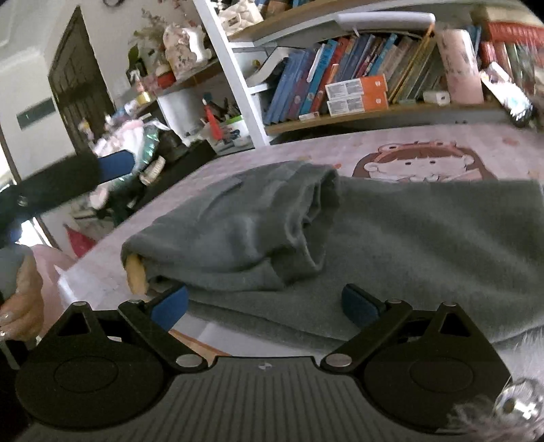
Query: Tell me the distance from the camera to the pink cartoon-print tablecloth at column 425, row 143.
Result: 348 mm
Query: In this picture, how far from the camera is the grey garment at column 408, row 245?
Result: 167 mm
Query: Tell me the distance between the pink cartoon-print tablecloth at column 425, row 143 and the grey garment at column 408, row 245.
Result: 289 mm
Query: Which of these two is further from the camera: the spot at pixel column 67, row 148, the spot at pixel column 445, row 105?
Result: The spot at pixel column 67, row 148
